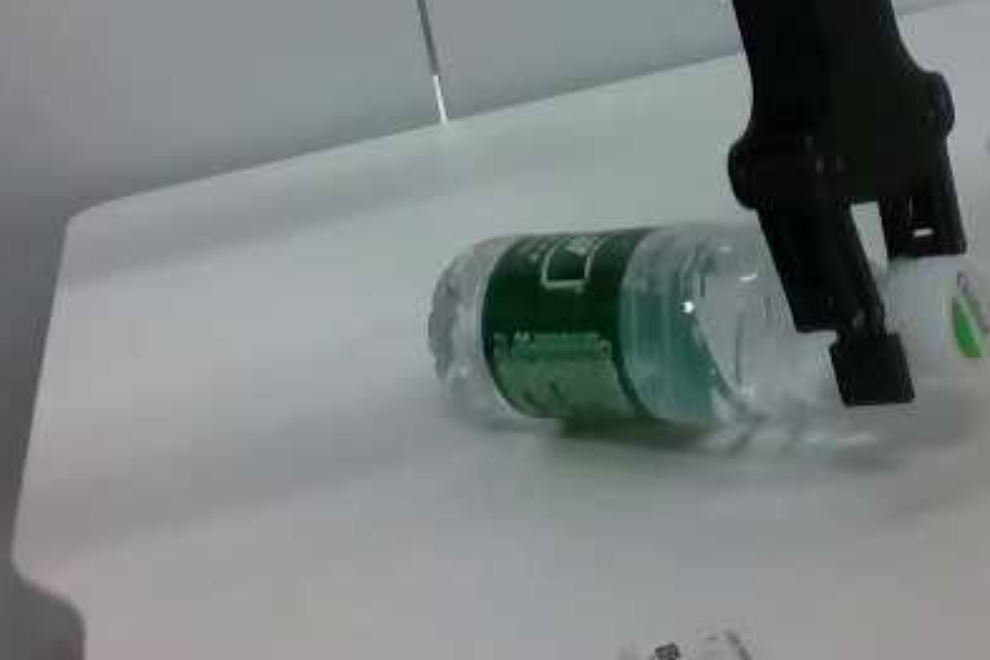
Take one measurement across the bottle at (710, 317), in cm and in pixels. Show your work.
Actual span ≈ 6.3 cm
Opposite edges: (704, 429), (716, 225)
Span in pixels = √((716 − 704)² + (429 − 225)²) = 204 px
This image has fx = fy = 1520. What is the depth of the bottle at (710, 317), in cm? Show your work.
Distance from the camera = focal length × actual span / span in pixels = 1520 × 6.3 / 204 = 46.9 cm
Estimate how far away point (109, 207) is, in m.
0.82
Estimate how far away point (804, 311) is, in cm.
39.6
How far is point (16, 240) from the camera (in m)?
0.85
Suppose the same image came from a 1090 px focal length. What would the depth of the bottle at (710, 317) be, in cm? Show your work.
Distance from the camera = focal length × actual span / span in pixels = 1090 × 6.3 / 204 = 33.7 cm
